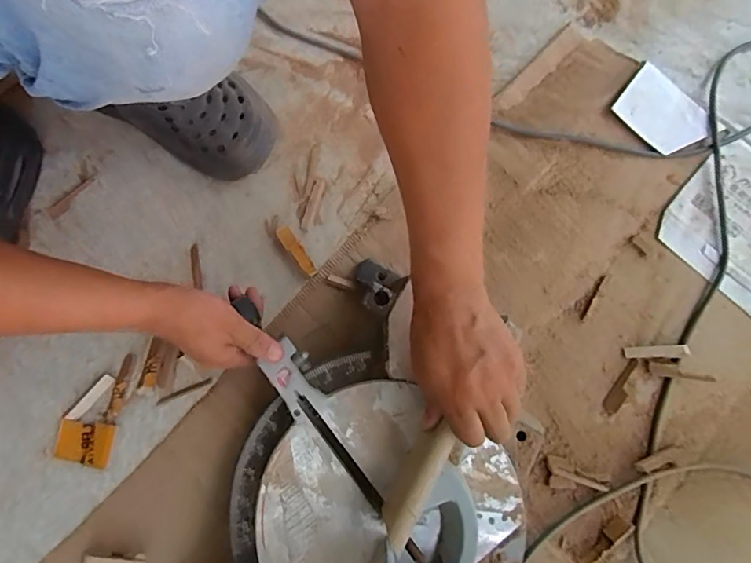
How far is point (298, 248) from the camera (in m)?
0.588
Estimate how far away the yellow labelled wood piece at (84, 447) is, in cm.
55.1
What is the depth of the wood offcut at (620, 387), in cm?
56.9
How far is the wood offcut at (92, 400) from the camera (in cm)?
56.0
